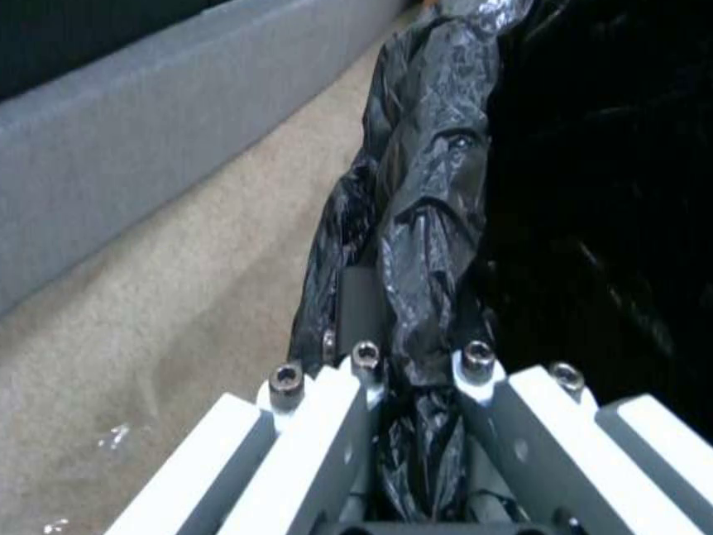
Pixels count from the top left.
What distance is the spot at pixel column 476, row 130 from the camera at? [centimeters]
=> Roughly 12.5 centimeters.
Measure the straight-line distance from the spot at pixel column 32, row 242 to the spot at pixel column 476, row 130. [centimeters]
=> They're about 49.3 centimeters apart.
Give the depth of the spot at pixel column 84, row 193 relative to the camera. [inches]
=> Somewhere near 18.0 inches.
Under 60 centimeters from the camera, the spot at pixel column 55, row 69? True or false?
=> True
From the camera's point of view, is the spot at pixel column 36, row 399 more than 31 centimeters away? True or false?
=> True
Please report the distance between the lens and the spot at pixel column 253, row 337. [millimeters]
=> I'd estimate 518 millimeters.
